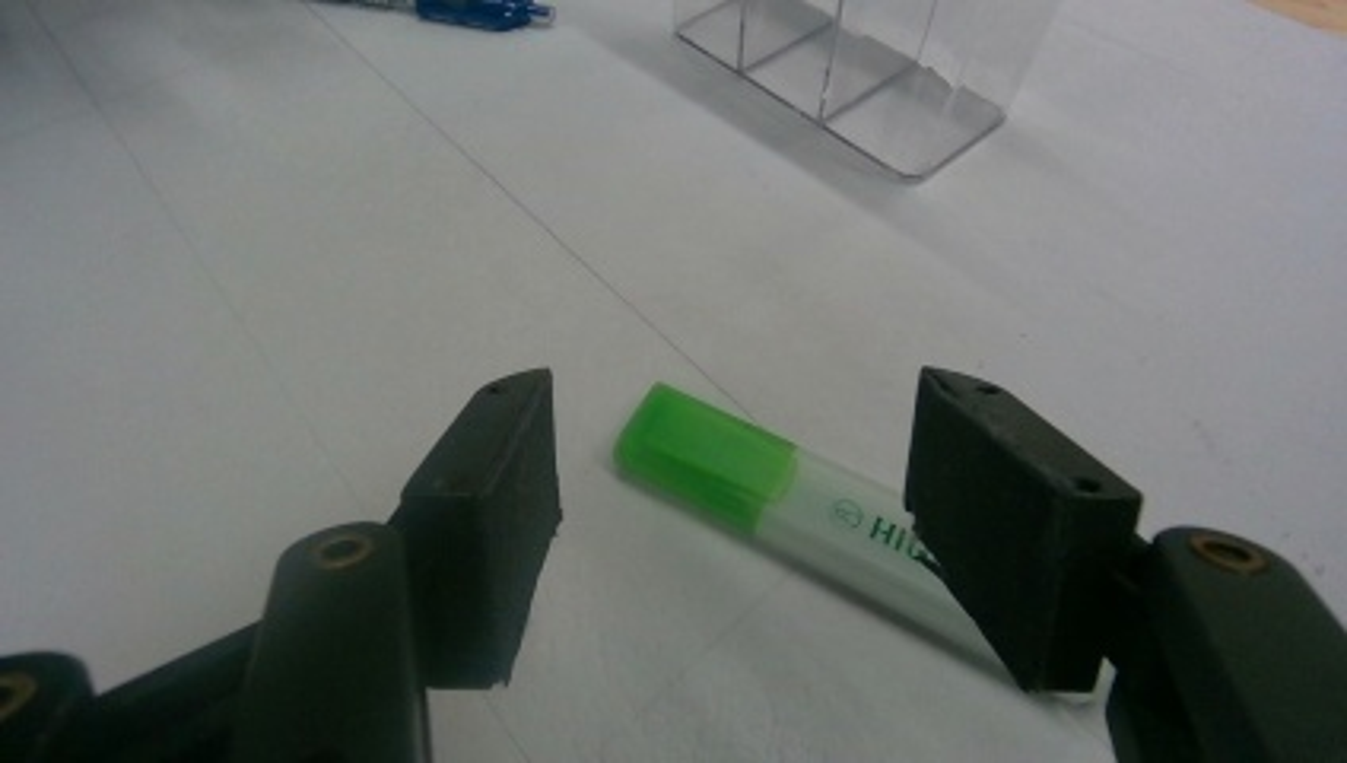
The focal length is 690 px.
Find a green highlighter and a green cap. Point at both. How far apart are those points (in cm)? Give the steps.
Green highlighter: pixel (773, 491), depth ≈ 15.9 cm
Green cap: pixel (713, 459), depth ≈ 16.4 cm
Difference across the image ≈ 1.5 cm
Depth difference = 16.4 − 15.9 = 0.5 cm
Distance = √(difference across the image² + depth difference²) = √(1.5² + 0.5²) = 1.6 cm
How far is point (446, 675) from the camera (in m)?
0.074
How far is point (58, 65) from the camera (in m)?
0.281
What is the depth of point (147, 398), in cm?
19.3
